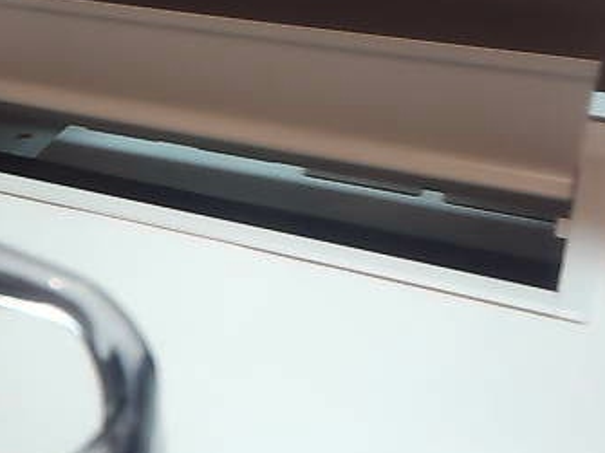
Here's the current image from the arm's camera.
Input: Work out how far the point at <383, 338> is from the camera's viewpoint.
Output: 320mm from the camera.
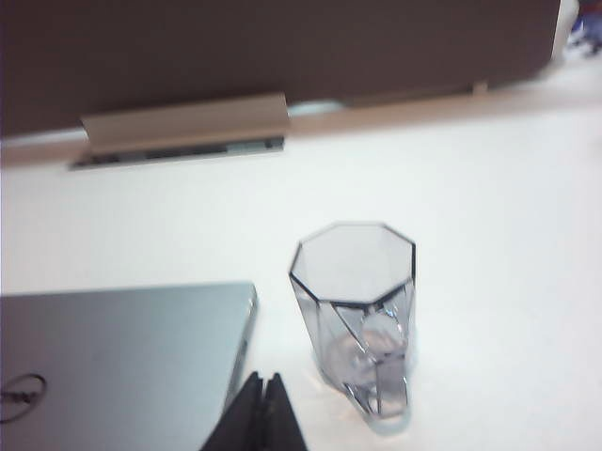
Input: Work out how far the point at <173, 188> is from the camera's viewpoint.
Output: 604mm from the camera.
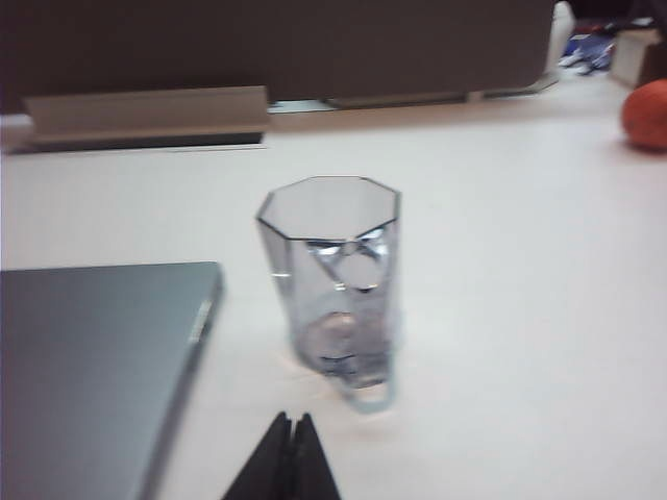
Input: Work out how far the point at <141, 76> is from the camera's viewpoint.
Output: 713mm from the camera.
